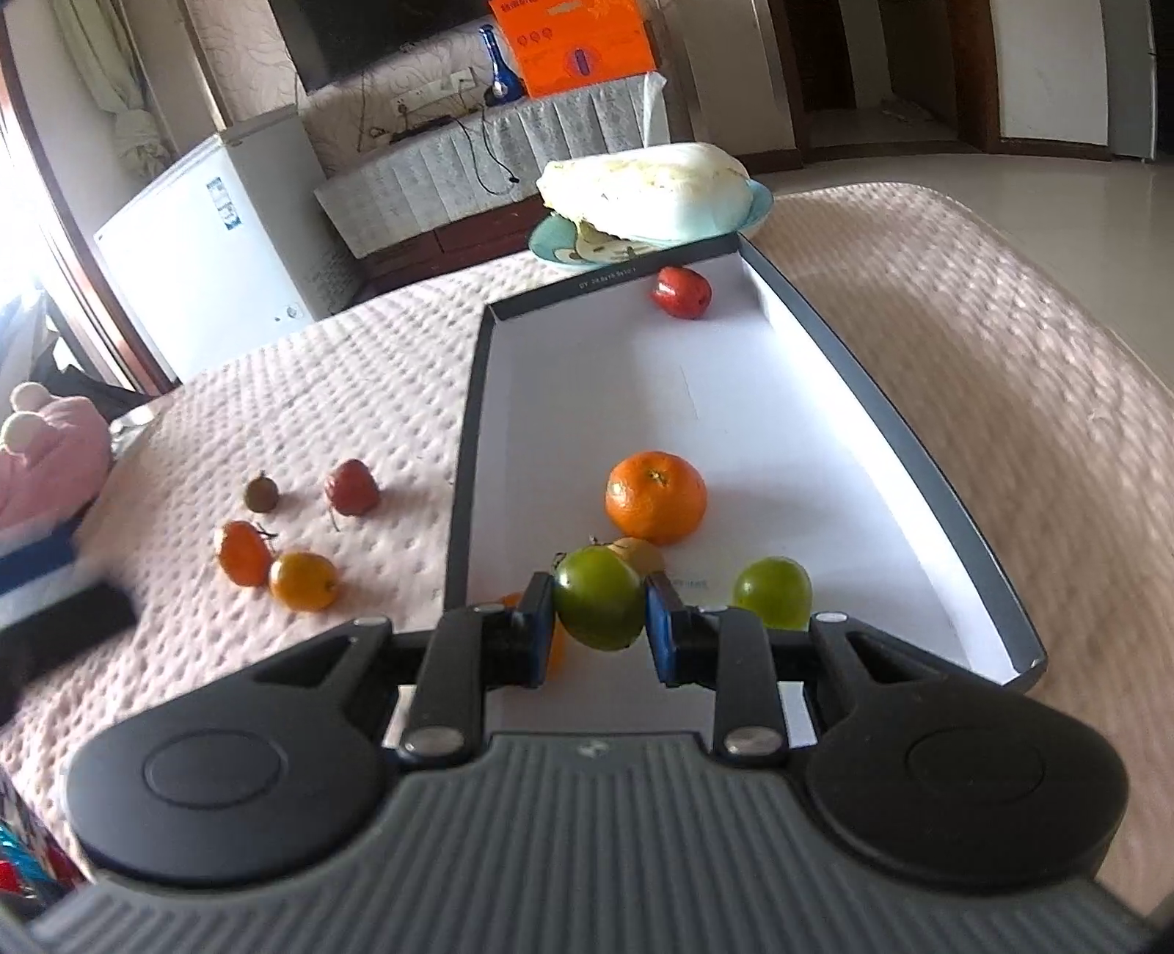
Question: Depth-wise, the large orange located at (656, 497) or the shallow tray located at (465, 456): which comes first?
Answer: The large orange

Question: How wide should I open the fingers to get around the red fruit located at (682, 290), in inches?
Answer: About 1.4 in

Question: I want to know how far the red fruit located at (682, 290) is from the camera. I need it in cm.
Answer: About 31.7 cm

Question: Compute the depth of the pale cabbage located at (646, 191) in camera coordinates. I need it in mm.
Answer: About 369 mm

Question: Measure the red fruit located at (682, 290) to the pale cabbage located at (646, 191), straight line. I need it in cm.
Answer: About 10.9 cm

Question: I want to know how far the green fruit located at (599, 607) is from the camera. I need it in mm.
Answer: About 135 mm

